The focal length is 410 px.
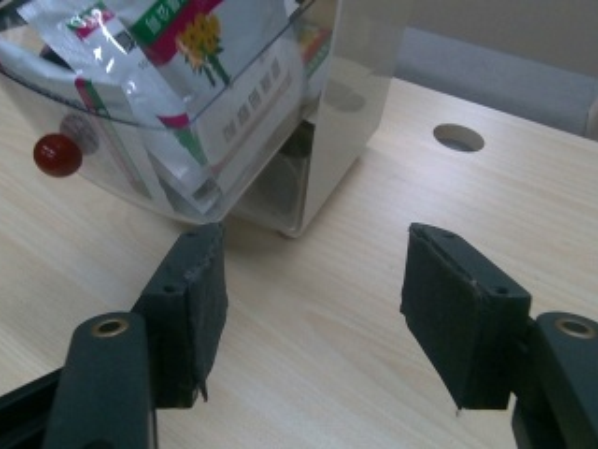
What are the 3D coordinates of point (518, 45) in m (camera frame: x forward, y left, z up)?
(1.365, -0.719, 0.587)

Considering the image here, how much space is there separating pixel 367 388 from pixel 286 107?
0.151m

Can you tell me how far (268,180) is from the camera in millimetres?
244

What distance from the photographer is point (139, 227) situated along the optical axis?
282mm

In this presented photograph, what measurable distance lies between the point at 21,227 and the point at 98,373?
0.274 meters

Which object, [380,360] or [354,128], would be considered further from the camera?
[354,128]

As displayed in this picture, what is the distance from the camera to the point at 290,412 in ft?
0.677

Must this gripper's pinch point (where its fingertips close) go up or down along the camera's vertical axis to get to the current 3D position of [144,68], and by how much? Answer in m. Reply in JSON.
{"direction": "up", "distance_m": 0.062}

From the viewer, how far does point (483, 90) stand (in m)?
1.846

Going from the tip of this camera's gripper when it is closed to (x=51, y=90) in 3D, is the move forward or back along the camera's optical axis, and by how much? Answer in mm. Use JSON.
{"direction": "forward", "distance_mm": 18}

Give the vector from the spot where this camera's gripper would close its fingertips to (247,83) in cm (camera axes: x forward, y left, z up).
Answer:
(3.1, 2.1, 5.7)

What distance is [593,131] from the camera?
1543 millimetres

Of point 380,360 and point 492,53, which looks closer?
point 380,360

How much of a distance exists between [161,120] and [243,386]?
14.2 centimetres

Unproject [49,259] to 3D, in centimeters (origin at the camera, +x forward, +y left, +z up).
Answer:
(25.6, 16.3, -2.3)

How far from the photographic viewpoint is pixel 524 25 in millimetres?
1324

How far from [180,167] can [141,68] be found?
0.121ft

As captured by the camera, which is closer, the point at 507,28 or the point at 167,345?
the point at 167,345

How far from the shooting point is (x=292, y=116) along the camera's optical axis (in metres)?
0.191

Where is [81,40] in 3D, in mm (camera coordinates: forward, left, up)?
(131, 73, 62)

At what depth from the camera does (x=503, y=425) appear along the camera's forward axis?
0.214 metres

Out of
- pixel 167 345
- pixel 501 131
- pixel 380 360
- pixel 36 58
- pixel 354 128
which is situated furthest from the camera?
pixel 501 131

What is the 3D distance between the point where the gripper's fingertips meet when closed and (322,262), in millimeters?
165

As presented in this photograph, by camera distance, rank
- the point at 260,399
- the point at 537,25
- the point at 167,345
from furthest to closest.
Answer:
the point at 537,25 → the point at 260,399 → the point at 167,345

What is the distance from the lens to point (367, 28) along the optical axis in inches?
8.46

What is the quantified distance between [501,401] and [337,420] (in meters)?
0.146

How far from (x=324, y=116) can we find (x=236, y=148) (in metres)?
0.068
